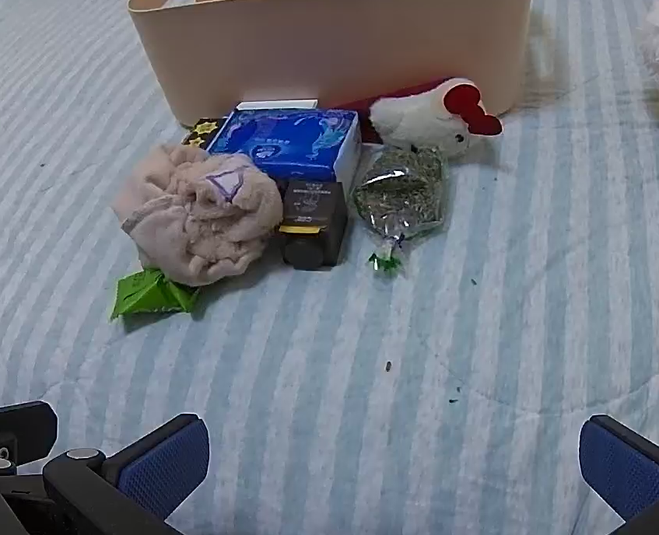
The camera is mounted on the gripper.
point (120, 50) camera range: 56cm
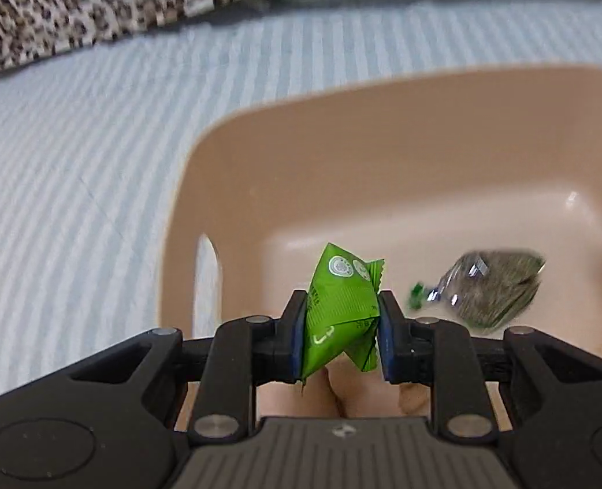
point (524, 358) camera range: 8cm
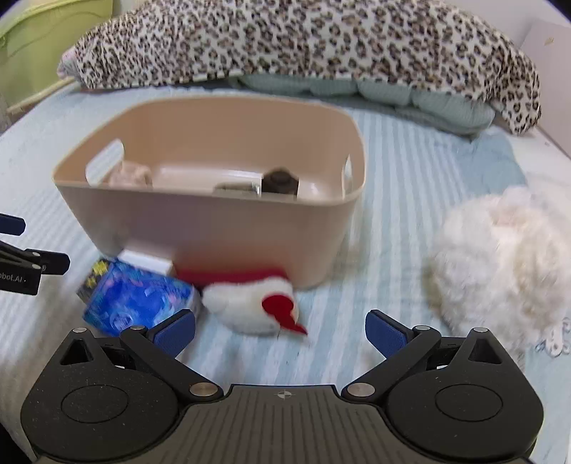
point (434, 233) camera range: 31cm
